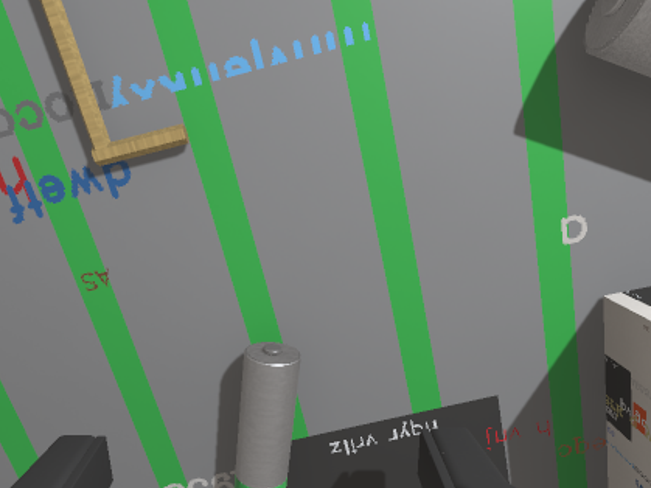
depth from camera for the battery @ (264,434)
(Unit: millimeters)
121 millimeters
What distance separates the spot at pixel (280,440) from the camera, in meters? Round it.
0.12 meters
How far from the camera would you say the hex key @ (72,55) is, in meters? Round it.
0.11 meters
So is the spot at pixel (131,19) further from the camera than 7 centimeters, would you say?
yes
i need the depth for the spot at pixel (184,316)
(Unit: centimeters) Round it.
13 centimeters
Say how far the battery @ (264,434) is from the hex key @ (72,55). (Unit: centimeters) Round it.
10 centimeters
